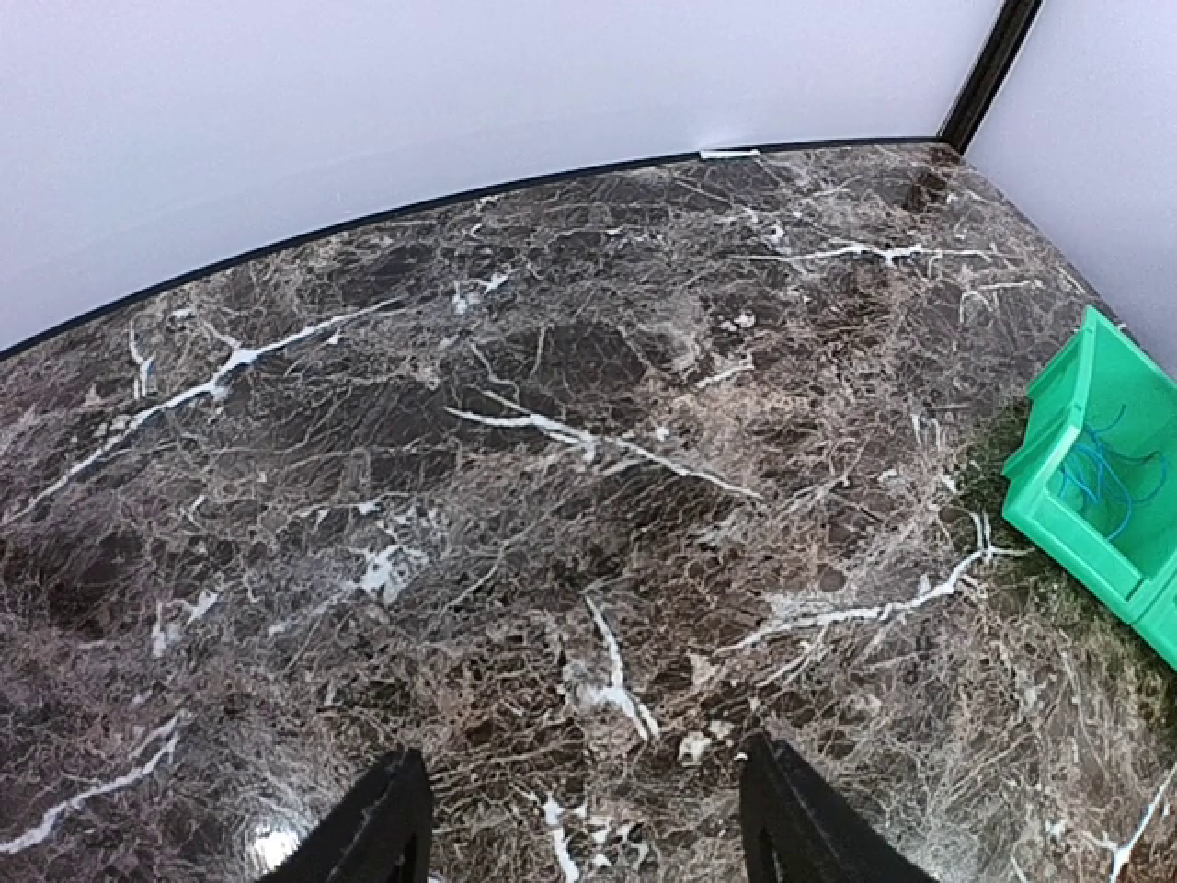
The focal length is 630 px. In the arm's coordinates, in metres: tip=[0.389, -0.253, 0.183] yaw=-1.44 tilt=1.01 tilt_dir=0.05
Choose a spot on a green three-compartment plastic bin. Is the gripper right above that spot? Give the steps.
Green three-compartment plastic bin: pixel (1093, 488)
Spot straight below the gripper: (537, 802)
Offset right in the image: about 0.389 m
Offset up in the image: about 0.158 m
Image right, in the arm's axes = (cos(yaw), sin(yaw)) = (cos(-1.44), sin(-1.44)) = (0.130, -0.991)
Image up, in the arm's axes = (-sin(yaw), cos(yaw)) = (0.991, 0.130)
Move = offset right * image right + offset up * image up = 0.389 * (0.130, -0.991) + 0.158 * (0.991, 0.130) = (0.207, -0.365) m
New position = tip + move = (0.389, -0.253) + (0.207, -0.365) = (0.596, -0.618) m
Distance to move = sqrt(0.207^2 + (-0.365)^2) = 0.420 m
Lined up (within 0.02 m)? 0.420 >= 0.02, so no
